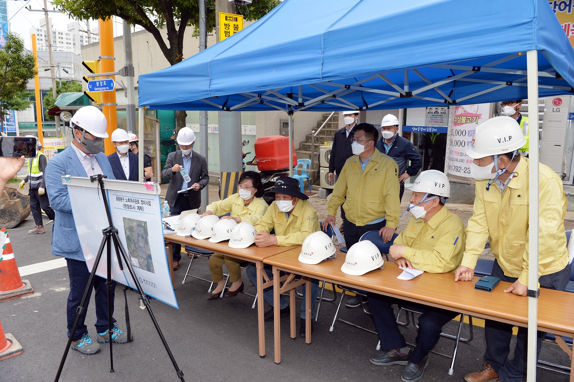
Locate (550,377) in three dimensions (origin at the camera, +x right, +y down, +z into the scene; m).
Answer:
(2.06, 1.46, 3.14)

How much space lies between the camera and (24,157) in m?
2.83

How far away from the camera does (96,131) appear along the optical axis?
3.33 m

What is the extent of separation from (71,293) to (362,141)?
122 inches

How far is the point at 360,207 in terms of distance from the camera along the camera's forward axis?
14.3 feet

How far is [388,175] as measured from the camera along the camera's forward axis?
166 inches

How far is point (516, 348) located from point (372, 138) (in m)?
2.28

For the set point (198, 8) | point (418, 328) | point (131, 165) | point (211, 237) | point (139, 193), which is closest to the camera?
point (139, 193)

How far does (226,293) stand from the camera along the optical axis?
16.1 feet

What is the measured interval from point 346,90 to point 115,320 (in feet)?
11.0

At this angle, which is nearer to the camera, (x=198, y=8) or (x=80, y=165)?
(x=80, y=165)

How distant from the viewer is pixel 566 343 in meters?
2.52

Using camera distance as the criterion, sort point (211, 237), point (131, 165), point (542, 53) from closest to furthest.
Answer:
point (542, 53), point (211, 237), point (131, 165)

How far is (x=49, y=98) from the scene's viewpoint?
46375mm

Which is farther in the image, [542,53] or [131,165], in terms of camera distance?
[131,165]

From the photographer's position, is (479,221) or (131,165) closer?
(479,221)

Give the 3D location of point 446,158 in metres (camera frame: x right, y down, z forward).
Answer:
(3.59, -0.73, 9.05)

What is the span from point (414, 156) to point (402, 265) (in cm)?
278

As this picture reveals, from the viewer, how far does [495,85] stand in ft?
13.0

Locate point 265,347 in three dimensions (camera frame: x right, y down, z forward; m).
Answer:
(-0.20, 1.43, 3.68)

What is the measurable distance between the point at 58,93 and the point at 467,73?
2129 inches

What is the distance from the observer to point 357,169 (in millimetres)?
4395

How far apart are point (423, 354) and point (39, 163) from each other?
24.9 feet
